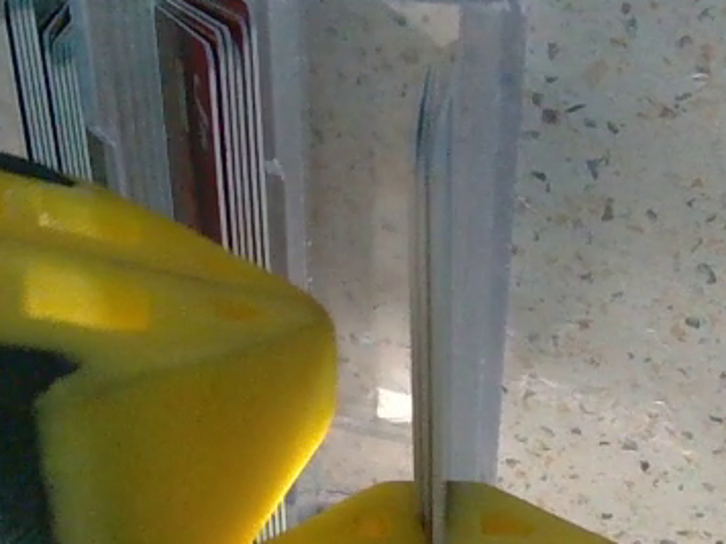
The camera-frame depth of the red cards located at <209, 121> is 16.1 cm.
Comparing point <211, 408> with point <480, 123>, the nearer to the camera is point <211, 408>.
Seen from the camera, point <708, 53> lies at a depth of 13.1 cm.
